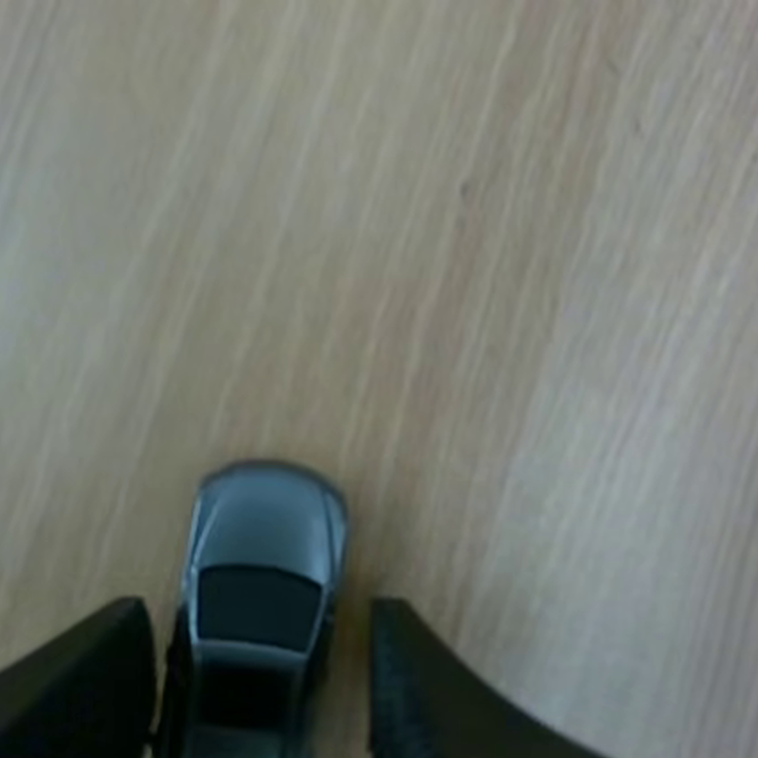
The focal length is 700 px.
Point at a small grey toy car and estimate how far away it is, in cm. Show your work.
Position in the image: (247, 665)
Edge pixels: (170, 642), (322, 669)
Size in pixels = √((322 − 170)² + (669 − 642)²) = 154 px
Actual size ≈ 2.5 cm
Distance from the camera = focal length × actual size / size in pixels = 700 × 2.5 / 154 = 11.4 cm
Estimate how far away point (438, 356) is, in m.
0.132
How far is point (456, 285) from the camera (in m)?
0.132
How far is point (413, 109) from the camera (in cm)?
13.2
